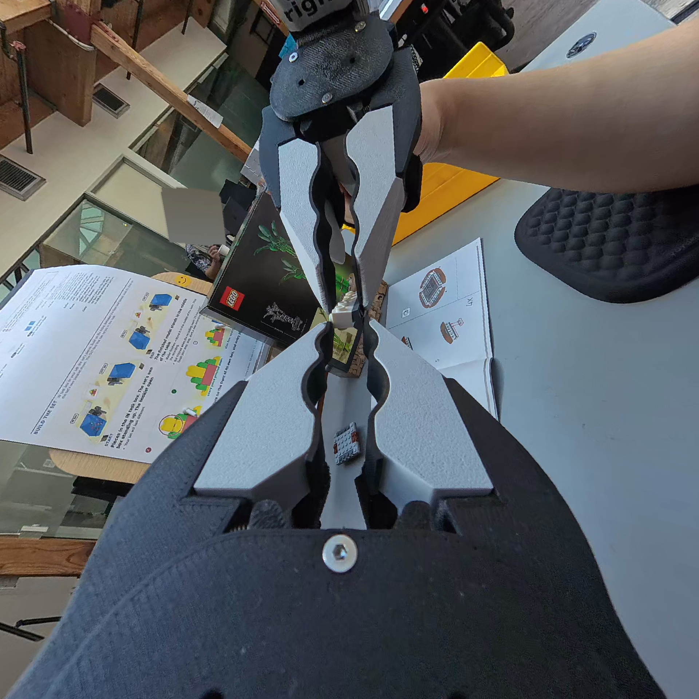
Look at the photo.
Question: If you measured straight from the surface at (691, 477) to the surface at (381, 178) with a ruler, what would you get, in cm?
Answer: That's roughly 28 cm.

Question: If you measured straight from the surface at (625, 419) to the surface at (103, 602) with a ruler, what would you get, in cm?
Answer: That's roughly 32 cm.

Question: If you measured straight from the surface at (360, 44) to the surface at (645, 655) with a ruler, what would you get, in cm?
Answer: That's roughly 39 cm.

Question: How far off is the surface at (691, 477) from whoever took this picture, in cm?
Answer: The depth is 19 cm.

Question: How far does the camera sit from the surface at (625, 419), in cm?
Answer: 23 cm, roughly.

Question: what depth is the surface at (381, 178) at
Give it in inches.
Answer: It's about 6 in away.

